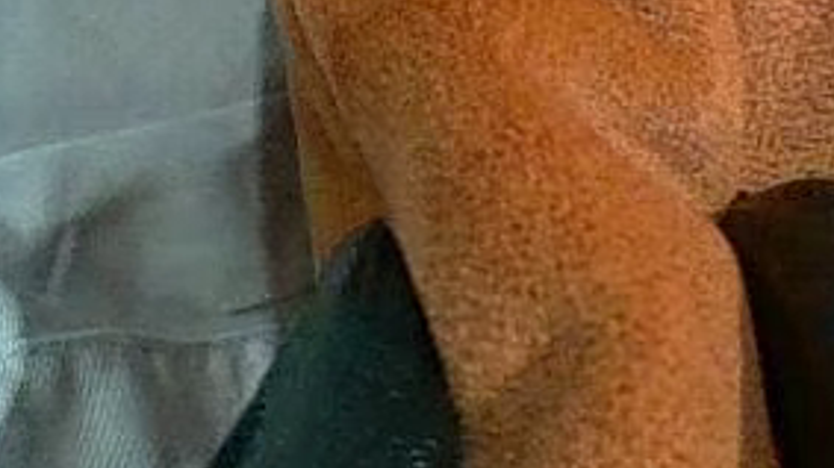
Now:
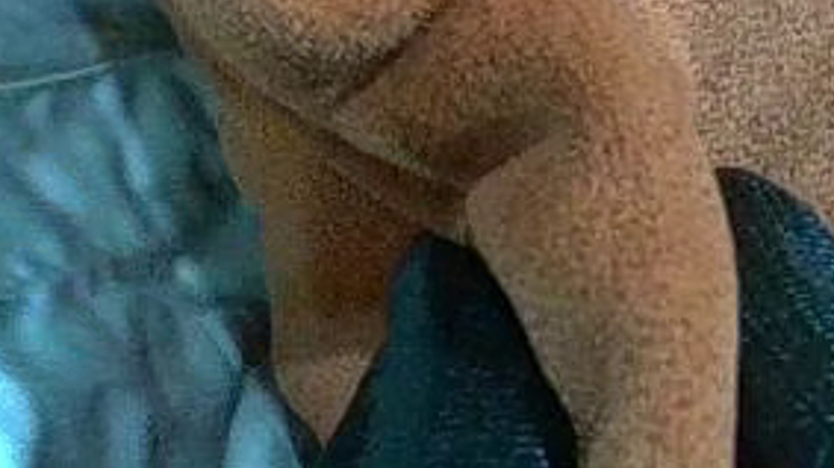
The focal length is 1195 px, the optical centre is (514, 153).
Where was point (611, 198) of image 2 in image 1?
moved
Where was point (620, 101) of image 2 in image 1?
moved
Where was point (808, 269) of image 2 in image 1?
on the gripper
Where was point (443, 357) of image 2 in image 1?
on the gripper
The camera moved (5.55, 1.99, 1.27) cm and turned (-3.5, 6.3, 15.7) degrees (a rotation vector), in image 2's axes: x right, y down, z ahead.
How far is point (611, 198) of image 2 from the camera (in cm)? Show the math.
Same point in image 1: it moved, so can't triangulate
Depth ≈ 6.6 cm
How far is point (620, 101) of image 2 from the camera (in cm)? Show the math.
Same point in image 1: it moved, so can't triangulate
Depth ≈ 6.8 cm
